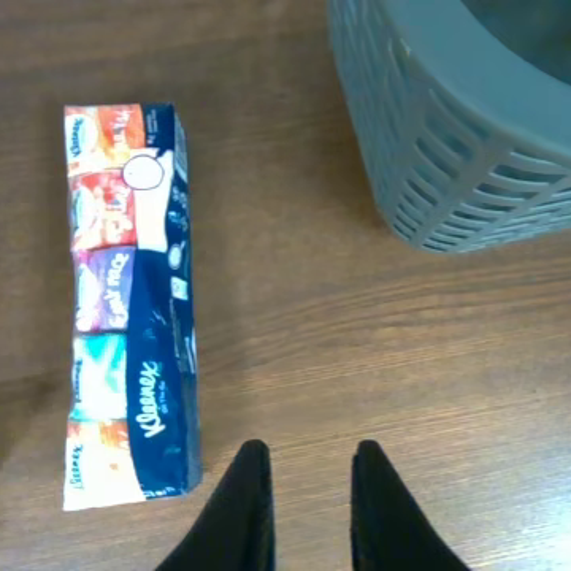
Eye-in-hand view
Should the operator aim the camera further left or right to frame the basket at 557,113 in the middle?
right
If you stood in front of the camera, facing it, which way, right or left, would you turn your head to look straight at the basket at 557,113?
left
